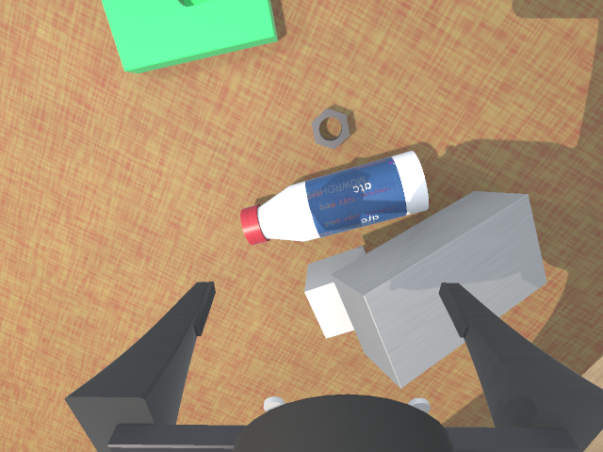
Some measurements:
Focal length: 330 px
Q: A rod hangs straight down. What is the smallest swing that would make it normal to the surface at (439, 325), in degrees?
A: 26
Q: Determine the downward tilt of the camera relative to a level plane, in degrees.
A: 70
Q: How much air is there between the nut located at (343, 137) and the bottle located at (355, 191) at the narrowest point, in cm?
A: 1.6
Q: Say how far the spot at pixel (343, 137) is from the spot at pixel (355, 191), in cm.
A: 4.5
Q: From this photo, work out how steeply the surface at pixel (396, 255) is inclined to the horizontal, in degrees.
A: 90
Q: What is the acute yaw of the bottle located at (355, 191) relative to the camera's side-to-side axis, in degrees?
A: 17
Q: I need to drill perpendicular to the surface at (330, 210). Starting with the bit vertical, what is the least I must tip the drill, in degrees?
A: 5
